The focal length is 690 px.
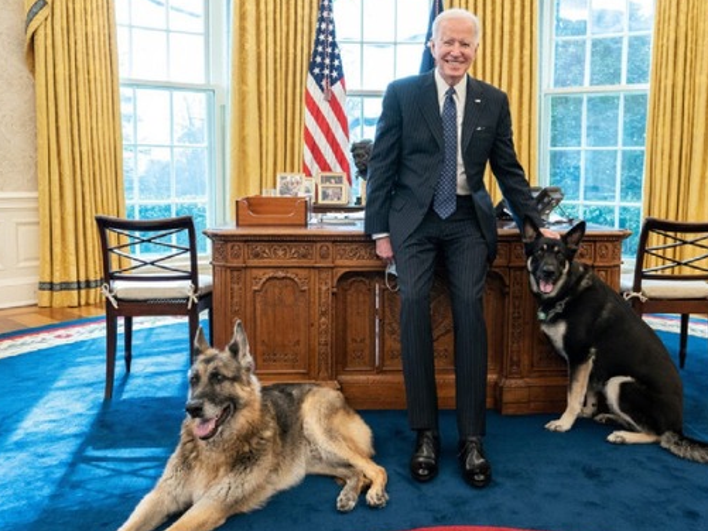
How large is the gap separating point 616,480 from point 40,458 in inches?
86.0

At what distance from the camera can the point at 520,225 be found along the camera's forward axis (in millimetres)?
2955

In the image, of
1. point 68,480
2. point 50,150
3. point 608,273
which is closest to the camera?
point 68,480

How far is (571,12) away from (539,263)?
4.69 meters

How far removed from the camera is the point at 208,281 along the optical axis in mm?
3647

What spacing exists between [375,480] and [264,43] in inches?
192

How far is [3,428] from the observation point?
306cm

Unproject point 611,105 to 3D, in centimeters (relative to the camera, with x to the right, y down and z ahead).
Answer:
(246, -153, 653)

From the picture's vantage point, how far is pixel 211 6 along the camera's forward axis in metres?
6.60

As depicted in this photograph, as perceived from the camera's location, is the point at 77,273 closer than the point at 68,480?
No

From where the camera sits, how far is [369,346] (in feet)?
10.6

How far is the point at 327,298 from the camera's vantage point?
10.3 ft

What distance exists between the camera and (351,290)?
3187mm

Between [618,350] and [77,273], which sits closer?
[618,350]

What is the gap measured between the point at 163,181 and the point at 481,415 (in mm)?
4859

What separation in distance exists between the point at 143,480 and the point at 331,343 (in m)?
1.01

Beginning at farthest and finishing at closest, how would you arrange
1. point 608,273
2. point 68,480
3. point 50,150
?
point 50,150, point 608,273, point 68,480

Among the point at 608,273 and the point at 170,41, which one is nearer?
the point at 608,273

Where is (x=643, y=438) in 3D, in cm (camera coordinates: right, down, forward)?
(118, 70, 277)

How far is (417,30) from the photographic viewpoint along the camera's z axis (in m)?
6.84

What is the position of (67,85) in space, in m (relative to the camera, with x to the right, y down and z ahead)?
(-2.33, -1.47, 5.70)

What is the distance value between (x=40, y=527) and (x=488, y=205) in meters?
1.95

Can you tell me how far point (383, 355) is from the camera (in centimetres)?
323
